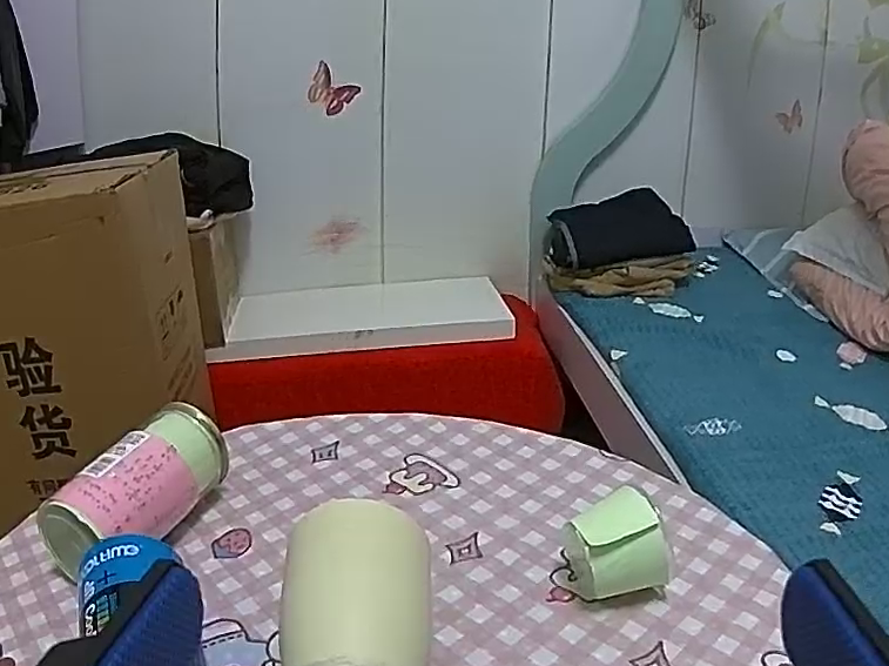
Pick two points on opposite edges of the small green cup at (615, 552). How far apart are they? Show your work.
Actual size ≈ 5.8 cm
Endpoints: (604, 498), (625, 596)
Apparent size = sqrt((625 - 604)^2 + (596 - 498)^2) = 100 px
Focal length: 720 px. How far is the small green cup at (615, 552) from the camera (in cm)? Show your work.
Depth = focal length * actual size / apparent size = 720 * 5.8 / 100 = 41.8 cm
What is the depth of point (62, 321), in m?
0.977
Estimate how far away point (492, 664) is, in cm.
36.3
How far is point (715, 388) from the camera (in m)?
1.254
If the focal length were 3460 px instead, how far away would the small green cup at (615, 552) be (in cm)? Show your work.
Depth = focal length * actual size / apparent size = 3460 * 5.8 / 100 = 200.7 cm
